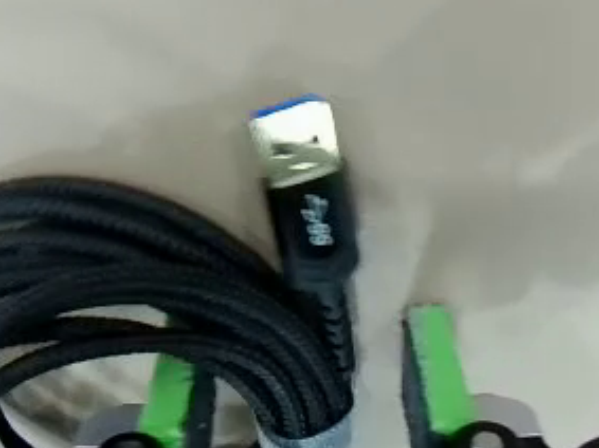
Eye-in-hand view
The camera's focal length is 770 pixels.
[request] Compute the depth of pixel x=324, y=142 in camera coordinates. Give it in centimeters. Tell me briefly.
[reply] Depth: 12.7 centimeters.
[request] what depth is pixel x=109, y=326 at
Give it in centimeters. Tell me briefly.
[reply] Somewhere near 14.1 centimeters.
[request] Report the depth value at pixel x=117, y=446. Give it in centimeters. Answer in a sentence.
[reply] The camera is 11.1 centimeters from pixel x=117, y=446.
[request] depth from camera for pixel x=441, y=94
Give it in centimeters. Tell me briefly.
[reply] Somewhere near 12.4 centimeters.
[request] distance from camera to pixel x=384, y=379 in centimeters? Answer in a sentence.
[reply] It's 16.3 centimeters away.
